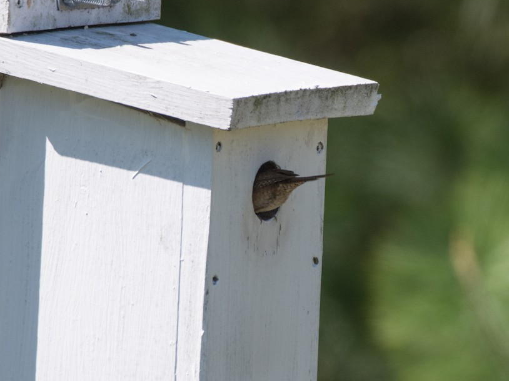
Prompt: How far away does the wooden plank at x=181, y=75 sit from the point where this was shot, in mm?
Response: The camera is 972 mm from the wooden plank at x=181, y=75.

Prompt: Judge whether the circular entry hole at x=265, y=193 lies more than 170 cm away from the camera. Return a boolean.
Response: False

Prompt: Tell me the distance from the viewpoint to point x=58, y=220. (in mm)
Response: The depth is 1039 mm.

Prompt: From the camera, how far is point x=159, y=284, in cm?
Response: Roughly 99.9 cm from the viewpoint.

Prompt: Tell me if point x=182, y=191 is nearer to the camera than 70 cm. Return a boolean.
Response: False

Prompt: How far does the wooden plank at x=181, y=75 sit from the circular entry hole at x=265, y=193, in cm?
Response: That's roughly 10.0 cm.

